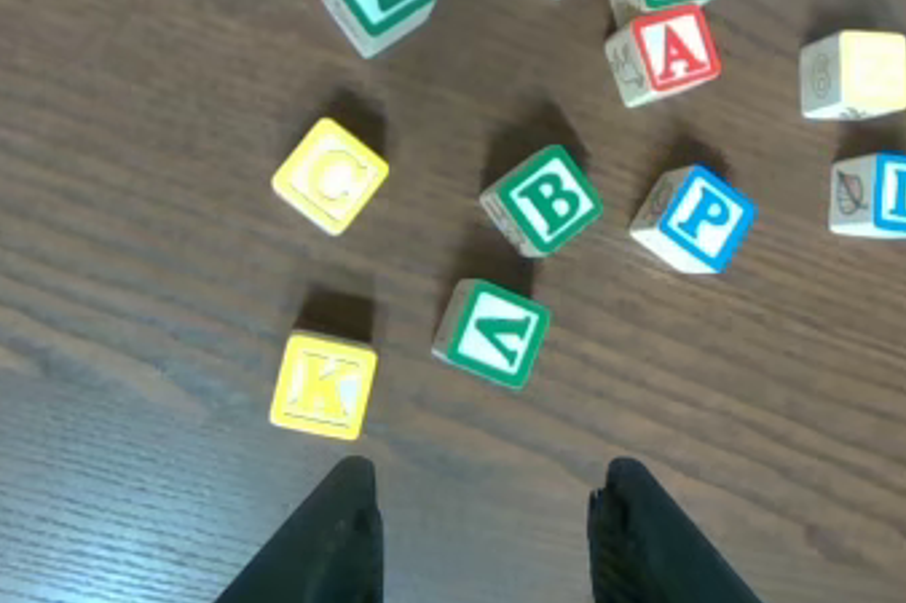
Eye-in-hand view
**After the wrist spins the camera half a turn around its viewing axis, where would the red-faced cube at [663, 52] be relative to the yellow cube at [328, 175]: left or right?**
Left

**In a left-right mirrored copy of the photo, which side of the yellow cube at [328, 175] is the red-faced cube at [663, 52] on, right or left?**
Left

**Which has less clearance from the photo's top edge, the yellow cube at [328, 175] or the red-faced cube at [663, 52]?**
The red-faced cube

